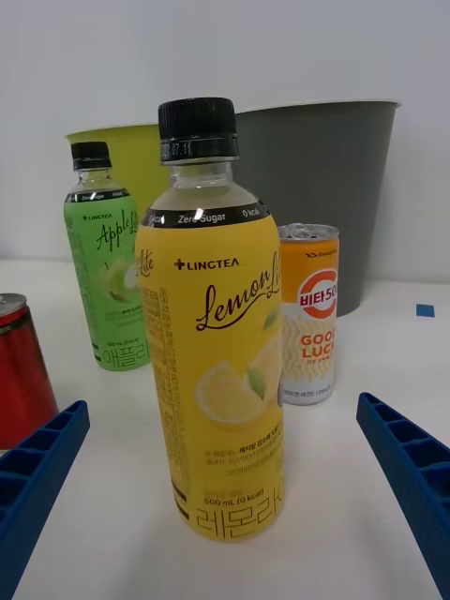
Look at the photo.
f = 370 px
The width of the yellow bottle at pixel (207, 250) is 5.9 cm.
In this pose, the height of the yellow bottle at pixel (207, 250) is 20.4 cm.
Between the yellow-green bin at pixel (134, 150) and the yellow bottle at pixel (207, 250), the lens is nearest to the yellow bottle.
